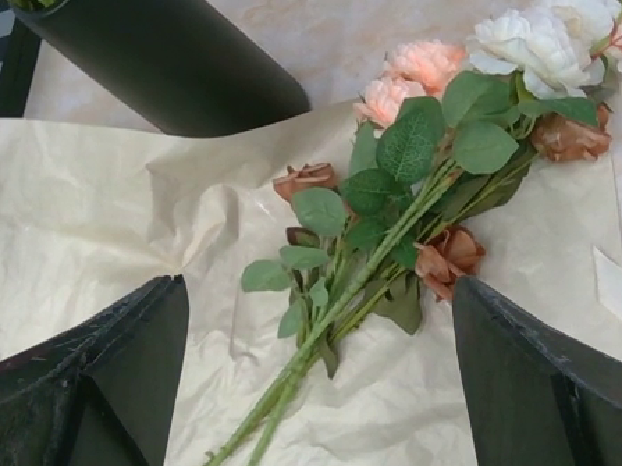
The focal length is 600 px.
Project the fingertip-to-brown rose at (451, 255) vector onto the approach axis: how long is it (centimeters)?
Around 13.4 cm forward.

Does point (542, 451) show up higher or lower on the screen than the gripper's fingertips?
Point (542, 451) is lower in the 2D image.

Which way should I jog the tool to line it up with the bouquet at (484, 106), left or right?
Confirmed: right.

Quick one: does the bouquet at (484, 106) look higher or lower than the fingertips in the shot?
The bouquet at (484, 106) is higher in the shot.

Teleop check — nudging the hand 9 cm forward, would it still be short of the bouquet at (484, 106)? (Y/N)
Y

